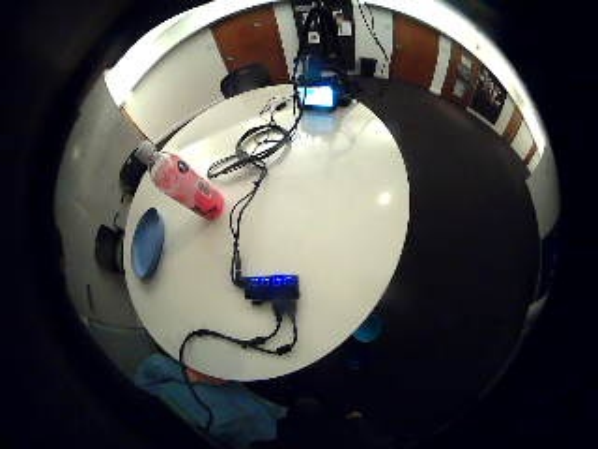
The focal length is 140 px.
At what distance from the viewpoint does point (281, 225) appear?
255 millimetres

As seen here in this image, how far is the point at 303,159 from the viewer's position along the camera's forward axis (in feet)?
0.987

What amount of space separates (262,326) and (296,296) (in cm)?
8.6

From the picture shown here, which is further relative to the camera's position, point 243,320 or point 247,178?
point 247,178

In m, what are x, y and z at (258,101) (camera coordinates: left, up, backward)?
(0.177, 0.453, -0.443)

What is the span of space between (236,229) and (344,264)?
0.214 metres

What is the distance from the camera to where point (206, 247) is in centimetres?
26.1

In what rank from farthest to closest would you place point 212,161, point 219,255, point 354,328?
point 212,161 > point 219,255 > point 354,328

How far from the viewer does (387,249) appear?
209 mm

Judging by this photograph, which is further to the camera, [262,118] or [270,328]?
[262,118]

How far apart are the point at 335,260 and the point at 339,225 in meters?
0.060

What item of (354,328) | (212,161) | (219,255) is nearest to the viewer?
(354,328)

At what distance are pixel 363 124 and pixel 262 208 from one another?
33.3cm

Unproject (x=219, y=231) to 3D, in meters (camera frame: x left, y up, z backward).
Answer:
(0.178, -0.031, -0.271)

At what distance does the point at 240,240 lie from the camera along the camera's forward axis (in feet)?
0.842

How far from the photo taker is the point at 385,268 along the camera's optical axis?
199 millimetres

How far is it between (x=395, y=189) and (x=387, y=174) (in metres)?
0.036

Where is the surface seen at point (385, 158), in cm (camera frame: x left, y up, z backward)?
(-18.1, 12.8, -26.9)

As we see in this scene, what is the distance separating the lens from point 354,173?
0.879 feet

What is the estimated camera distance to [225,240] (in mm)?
261

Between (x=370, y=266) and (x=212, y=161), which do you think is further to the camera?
(x=212, y=161)

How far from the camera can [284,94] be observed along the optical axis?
43.0 centimetres

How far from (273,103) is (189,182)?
421 millimetres
